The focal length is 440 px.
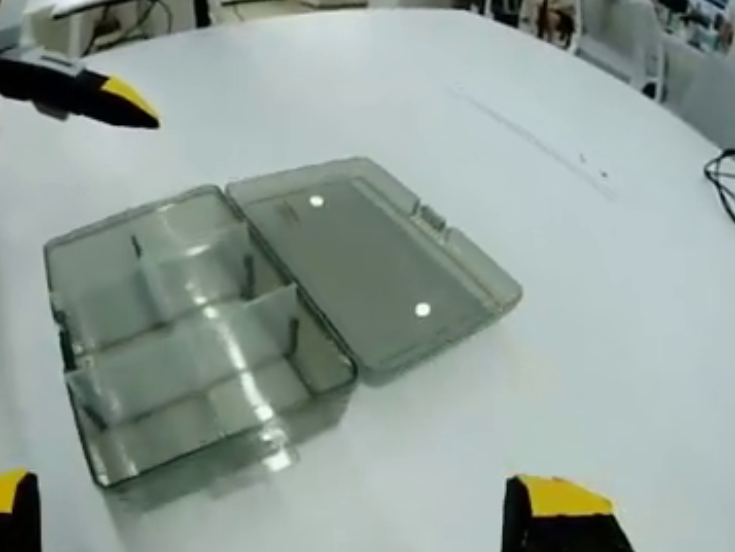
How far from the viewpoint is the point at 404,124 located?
17.70 inches

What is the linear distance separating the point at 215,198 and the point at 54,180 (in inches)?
8.25

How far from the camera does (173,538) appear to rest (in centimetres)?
15.3

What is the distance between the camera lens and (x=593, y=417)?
8.96 inches

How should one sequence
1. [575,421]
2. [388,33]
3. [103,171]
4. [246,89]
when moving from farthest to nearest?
1. [388,33]
2. [246,89]
3. [103,171]
4. [575,421]

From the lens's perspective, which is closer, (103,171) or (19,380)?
(19,380)

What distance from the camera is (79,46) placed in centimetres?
165.6

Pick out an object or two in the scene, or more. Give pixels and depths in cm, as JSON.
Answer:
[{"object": "box", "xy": [192, 342], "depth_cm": 17.9}]

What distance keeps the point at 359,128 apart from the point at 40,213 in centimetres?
31.6

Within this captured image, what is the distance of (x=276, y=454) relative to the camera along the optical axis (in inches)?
7.47

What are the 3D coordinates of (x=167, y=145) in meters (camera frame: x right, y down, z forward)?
(-0.189, -0.130, 0.377)

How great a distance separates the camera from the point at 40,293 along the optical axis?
0.766 ft

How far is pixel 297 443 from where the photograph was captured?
7.75 inches

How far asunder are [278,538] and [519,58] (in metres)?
0.88

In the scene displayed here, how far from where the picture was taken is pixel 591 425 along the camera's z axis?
22.4 centimetres

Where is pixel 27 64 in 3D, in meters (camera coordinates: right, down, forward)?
(-0.201, -0.137, 0.186)

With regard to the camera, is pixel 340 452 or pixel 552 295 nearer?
pixel 340 452

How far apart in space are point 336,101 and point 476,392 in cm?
37.0
